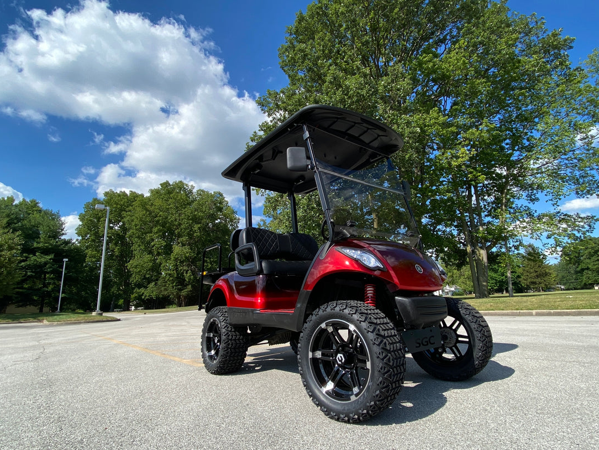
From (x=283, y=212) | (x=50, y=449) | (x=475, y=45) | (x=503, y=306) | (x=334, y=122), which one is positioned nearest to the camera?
(x=50, y=449)

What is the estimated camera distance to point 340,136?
3.55m

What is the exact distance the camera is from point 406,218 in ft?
11.7

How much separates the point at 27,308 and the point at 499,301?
5725 centimetres

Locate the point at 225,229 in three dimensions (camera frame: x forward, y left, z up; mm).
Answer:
(46990, 10303, -717)

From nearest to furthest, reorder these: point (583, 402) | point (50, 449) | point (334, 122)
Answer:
point (50, 449) < point (583, 402) < point (334, 122)

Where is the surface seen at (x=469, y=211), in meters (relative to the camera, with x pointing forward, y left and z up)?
(19.59, -10.10, 0.78)

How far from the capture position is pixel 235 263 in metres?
3.88

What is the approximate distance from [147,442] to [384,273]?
1.83m

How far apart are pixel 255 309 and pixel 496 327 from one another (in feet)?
19.1

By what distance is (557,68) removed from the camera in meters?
19.5

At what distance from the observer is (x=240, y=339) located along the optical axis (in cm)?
376

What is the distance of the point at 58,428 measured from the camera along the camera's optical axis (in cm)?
226

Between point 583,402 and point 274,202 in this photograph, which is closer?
point 583,402

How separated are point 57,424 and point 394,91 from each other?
54.9 ft

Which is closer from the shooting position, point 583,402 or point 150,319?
point 583,402

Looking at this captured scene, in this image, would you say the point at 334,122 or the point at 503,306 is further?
the point at 503,306

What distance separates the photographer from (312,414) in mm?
2361

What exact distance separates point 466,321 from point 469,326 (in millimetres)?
60

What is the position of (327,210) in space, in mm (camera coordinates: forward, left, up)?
(3012, -255, 134)

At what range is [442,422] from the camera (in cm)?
205

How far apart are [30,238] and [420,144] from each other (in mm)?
45356

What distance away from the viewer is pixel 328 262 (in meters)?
2.69
